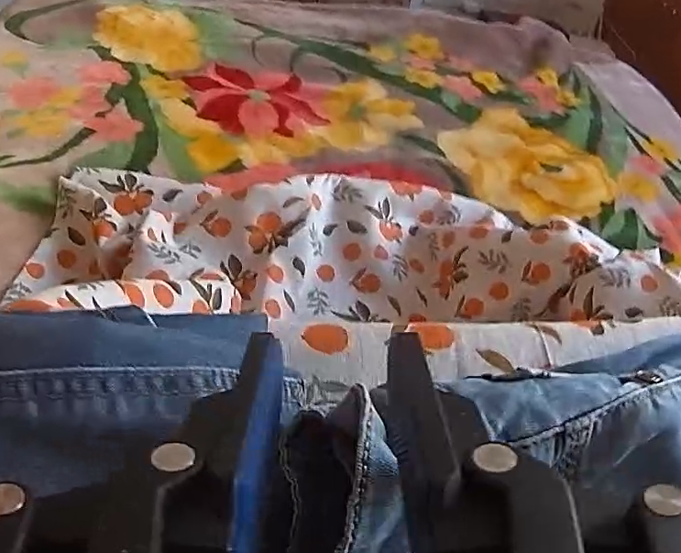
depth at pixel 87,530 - 6.7 cm
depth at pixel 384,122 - 81.7 cm
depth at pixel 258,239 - 55.6 cm
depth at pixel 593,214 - 76.3 cm
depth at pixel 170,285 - 40.1 cm
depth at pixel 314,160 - 73.3 cm
